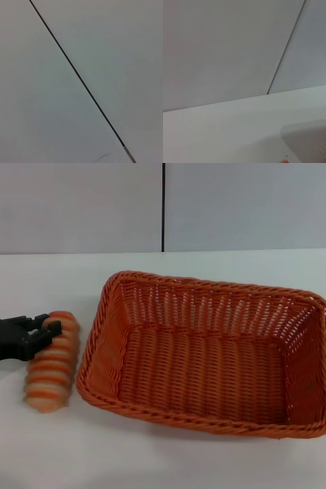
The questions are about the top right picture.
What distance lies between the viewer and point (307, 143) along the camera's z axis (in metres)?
0.294

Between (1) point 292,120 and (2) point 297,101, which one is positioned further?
(2) point 297,101

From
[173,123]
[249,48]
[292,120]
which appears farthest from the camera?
[292,120]

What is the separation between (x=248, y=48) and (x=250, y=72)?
46mm

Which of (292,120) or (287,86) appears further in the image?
(287,86)

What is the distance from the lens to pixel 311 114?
1.228ft

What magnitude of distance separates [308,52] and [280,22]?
12.0 cm

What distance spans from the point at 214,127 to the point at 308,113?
0.187 meters

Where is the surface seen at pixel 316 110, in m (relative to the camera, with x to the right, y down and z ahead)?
(0.137, 0.054, 0.394)

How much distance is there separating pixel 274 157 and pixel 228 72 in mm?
128

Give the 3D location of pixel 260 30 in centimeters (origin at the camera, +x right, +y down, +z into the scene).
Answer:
(2.2, -7.0, 28.6)

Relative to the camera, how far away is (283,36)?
12.68 inches

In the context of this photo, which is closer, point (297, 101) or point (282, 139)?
point (282, 139)

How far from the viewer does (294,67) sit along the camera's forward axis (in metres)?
0.394

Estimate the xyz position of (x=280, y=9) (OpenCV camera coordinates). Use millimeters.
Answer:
(49, -99, 288)

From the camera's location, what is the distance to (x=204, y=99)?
0.972 ft

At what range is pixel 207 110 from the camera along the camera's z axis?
295 mm

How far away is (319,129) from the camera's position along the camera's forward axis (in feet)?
1.099

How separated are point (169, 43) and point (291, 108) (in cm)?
24.2

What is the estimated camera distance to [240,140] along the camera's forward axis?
0.261 m

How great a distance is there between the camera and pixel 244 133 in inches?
10.81

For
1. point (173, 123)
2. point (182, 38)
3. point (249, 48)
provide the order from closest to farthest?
point (182, 38) → point (173, 123) → point (249, 48)

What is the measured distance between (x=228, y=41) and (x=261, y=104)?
5.42 inches
